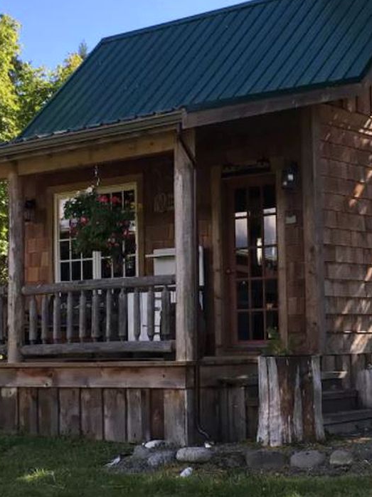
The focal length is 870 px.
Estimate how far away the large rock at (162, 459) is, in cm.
753.5
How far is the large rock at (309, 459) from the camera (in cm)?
706.2
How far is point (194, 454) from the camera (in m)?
7.426
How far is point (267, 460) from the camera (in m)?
7.109
